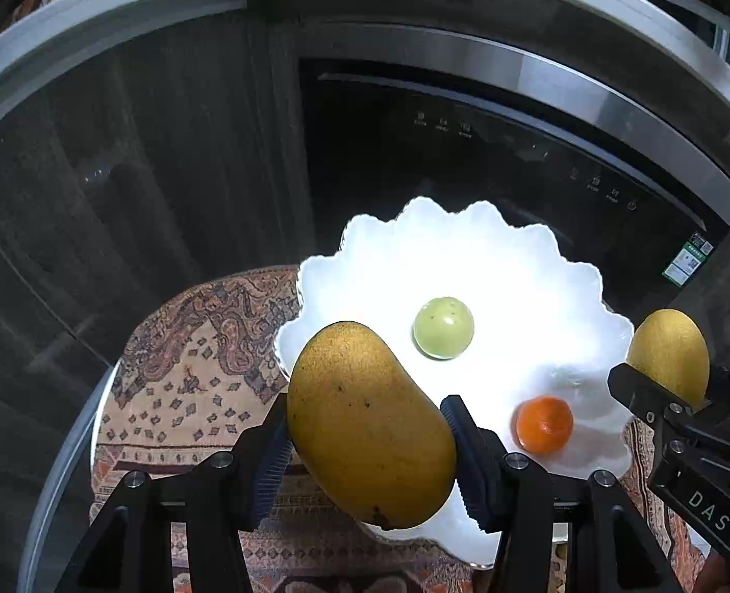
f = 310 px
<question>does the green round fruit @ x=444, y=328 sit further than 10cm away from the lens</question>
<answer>yes</answer>
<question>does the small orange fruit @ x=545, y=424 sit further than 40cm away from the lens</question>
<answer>no</answer>
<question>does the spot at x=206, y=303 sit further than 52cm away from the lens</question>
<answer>no</answer>
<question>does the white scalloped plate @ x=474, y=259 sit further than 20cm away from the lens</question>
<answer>yes</answer>
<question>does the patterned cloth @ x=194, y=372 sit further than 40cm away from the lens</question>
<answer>no</answer>
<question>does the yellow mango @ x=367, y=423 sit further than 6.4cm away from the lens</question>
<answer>yes</answer>
